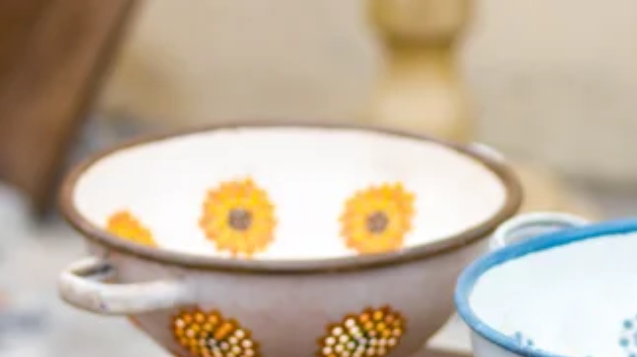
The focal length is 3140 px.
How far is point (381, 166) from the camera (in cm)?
176.0
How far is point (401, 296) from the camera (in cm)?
160.2
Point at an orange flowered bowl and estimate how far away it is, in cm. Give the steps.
Location: (284, 263)
Endpoints: (64, 271), (482, 251)
Size in the image = √((482 - 64)² + (271 - 251)²) = 418 px
True size ≈ 22.1 cm
Distance = focal length × true size / size in the image = 3140 × 22.1 / 418 = 166.0 cm
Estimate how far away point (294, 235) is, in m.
1.75
